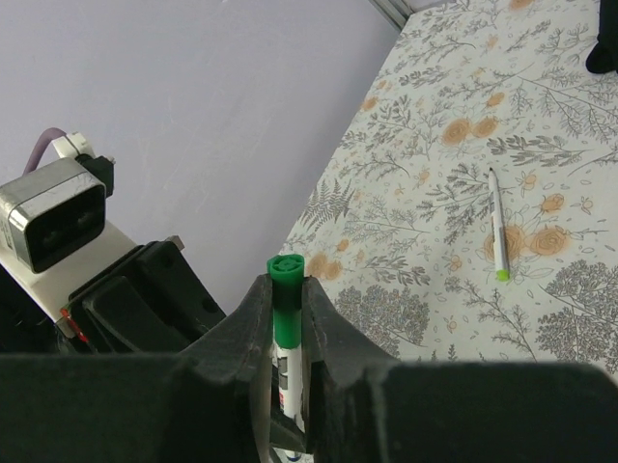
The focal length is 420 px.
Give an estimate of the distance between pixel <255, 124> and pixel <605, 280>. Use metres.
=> 0.543
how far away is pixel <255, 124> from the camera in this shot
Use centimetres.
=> 71.1
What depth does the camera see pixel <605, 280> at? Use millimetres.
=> 334
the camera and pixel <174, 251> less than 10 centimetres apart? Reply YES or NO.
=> NO
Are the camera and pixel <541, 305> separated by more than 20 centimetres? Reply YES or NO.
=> YES
